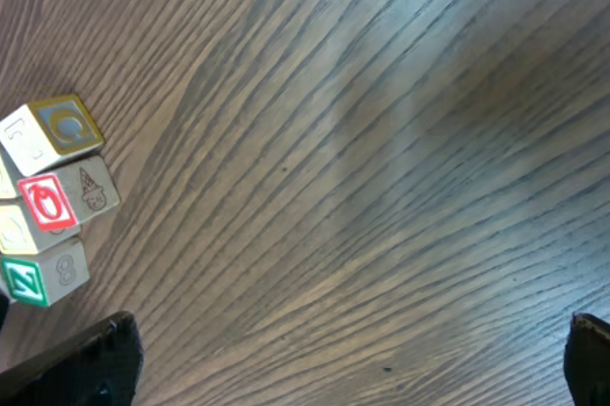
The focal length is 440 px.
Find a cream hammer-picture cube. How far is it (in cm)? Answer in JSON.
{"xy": [69, 193], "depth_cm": 22.3}
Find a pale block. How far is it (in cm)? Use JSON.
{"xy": [45, 274], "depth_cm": 25.1}
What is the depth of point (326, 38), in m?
0.19
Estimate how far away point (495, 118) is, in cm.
17.7
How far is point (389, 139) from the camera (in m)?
0.19
